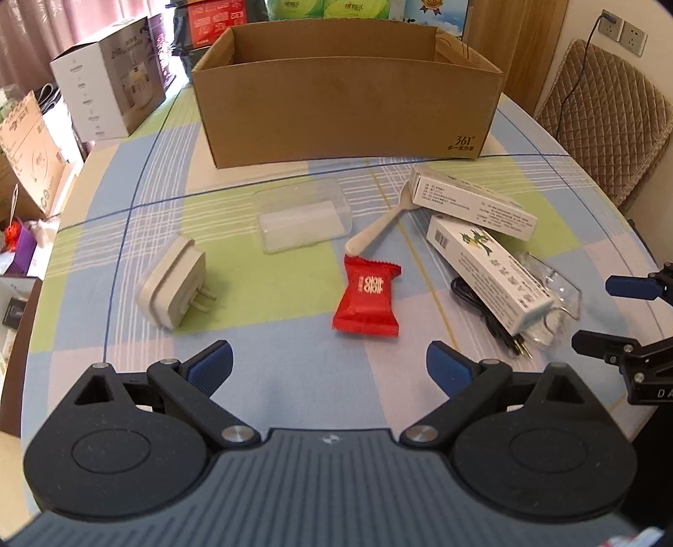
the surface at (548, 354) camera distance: 8.4 inches
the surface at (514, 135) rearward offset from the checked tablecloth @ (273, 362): 7.6 inches
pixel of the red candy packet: (366, 301)
